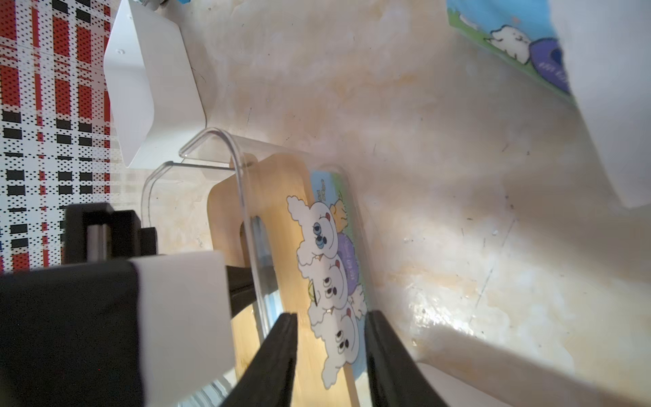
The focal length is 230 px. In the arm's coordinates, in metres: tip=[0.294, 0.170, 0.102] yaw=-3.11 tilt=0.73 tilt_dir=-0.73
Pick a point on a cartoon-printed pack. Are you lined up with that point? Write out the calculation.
Cartoon-printed pack: pixel (331, 268)
Spot straight below the gripper: (396, 272)
Error right in the image ≈ -0.021 m
Error up in the image ≈ 0.013 m
Image right, in the arm's axes = (cos(yaw), sin(yaw)) = (cos(-3.11), sin(-3.11)) = (-1.000, -0.032)
Image up, in the arm's axes = (-sin(yaw), cos(yaw)) = (0.032, -1.000)
Move = error right * image right + error up * image up = -0.021 * (-1.000, -0.032) + 0.013 * (0.032, -1.000) = (0.021, -0.012) m
Goal = tip + move = (0.294, 0.170) + (0.021, -0.012) = (0.315, 0.158) m
Length of the move = sqrt(0.021^2 + (-0.012)^2) = 0.024 m
Lined up (within 0.02 m)? 0.024 >= 0.02, so no
